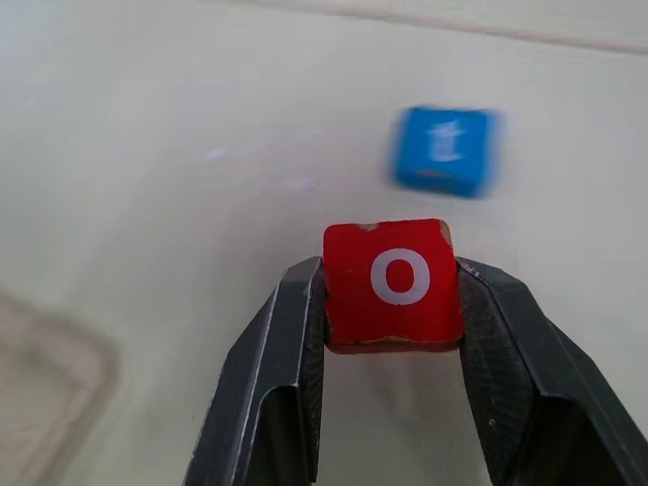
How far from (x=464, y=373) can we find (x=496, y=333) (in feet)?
0.076

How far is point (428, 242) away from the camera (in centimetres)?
9.7

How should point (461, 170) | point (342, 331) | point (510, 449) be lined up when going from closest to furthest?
point (510, 449) < point (342, 331) < point (461, 170)

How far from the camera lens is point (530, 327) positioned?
0.216ft

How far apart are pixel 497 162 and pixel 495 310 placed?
0.238 ft

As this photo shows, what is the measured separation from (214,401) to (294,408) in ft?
0.041

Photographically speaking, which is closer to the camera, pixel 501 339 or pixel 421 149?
pixel 501 339

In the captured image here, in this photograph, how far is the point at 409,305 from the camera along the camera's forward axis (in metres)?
0.091

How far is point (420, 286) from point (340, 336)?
0.072 ft

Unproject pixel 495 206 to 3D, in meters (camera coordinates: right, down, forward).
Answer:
(0.053, -0.011, 0.119)

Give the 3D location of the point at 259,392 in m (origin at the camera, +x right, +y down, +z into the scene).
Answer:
(-0.009, 0.023, 0.060)

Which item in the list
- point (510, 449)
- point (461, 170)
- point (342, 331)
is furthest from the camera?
point (461, 170)

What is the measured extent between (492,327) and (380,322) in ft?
0.084

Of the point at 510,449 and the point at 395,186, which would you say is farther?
the point at 395,186

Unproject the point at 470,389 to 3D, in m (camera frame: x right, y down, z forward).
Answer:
(0.032, 0.031, 0.083)

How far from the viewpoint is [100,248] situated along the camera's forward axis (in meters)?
0.124

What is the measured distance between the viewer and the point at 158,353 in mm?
105

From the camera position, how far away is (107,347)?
0.350 ft

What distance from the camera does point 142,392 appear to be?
0.100 m

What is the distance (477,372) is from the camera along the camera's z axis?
3.10 inches

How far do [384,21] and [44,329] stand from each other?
0.169 meters

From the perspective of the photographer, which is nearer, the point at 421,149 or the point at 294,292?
the point at 294,292

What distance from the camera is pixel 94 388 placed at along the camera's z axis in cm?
10.1
